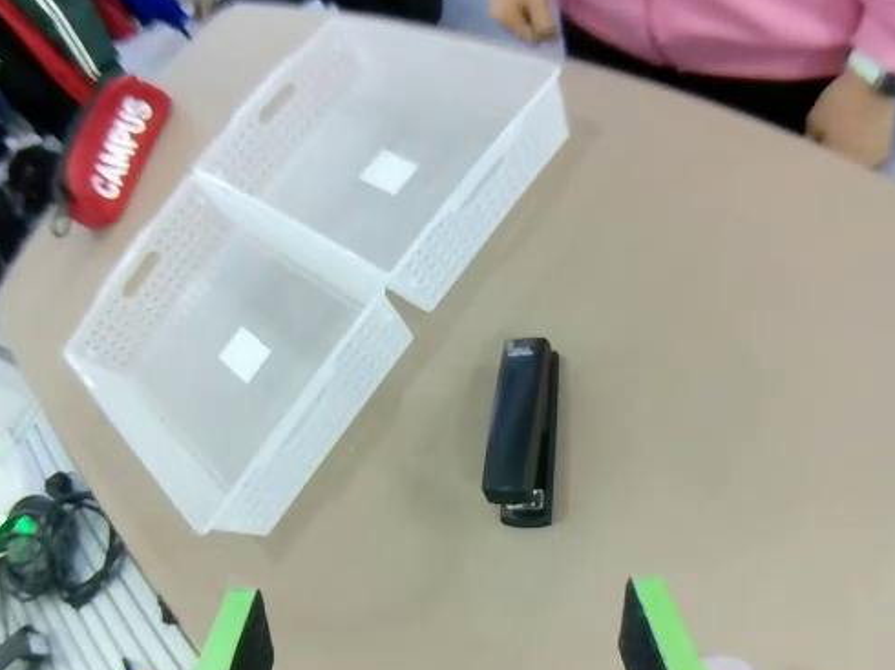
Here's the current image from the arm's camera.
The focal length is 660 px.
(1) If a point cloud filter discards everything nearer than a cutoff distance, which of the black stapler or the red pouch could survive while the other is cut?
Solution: the red pouch
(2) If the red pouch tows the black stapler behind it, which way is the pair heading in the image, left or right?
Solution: left
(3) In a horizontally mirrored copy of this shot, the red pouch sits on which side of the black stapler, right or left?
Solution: right
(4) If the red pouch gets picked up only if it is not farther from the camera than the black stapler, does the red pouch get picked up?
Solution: no
